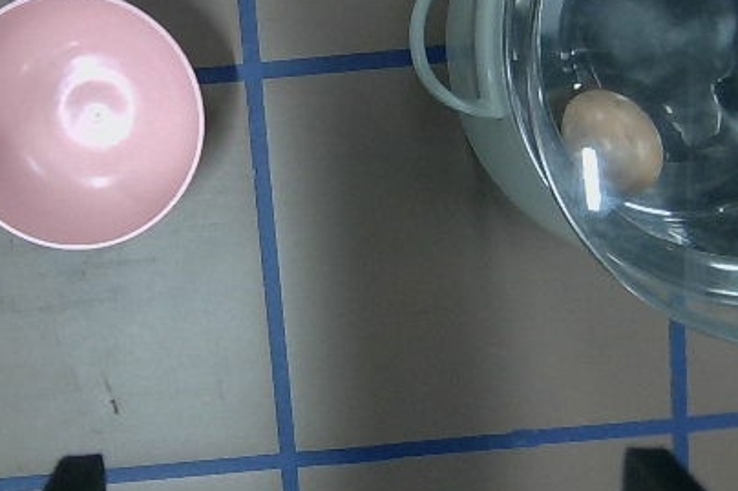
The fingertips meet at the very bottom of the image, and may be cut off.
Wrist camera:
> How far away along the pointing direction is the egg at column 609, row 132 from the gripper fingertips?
25.9 centimetres
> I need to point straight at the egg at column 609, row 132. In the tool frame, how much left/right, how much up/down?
14.3 centimetres to the right, 4.7 centimetres up
